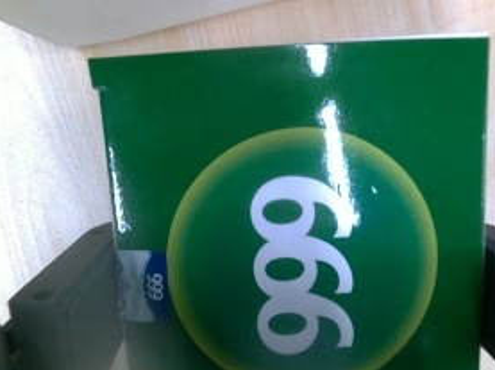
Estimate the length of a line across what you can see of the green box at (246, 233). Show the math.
True size ~ 7.2 cm
Edges: (117, 233), (483, 233)
Apparent size = 483 - 117 = 366 px
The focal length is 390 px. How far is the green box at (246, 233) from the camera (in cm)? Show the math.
Distance from the camera = focal length * true size / apparent size = 390 * 7.2 / 366 = 7.7 cm
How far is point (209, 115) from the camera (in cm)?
7.1
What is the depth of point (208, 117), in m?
0.071
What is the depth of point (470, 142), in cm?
7.1
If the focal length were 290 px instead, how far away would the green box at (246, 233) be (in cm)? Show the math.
Distance from the camera = focal length * true size / apparent size = 290 * 7.2 / 366 = 5.7 cm
